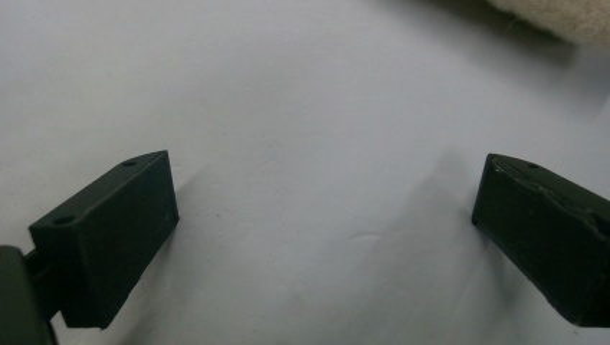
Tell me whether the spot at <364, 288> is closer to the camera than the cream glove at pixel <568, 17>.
yes
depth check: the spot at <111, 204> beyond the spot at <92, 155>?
no
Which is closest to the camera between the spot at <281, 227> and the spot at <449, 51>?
the spot at <281, 227>
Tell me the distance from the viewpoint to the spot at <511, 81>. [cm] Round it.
around 12 centimetres
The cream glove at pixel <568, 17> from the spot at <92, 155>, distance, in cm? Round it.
around 18 centimetres
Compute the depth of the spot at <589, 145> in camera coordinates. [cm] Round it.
around 11 centimetres
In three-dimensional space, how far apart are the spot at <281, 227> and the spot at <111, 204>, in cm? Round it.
around 5 centimetres
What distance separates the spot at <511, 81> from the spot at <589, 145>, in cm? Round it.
around 4 centimetres
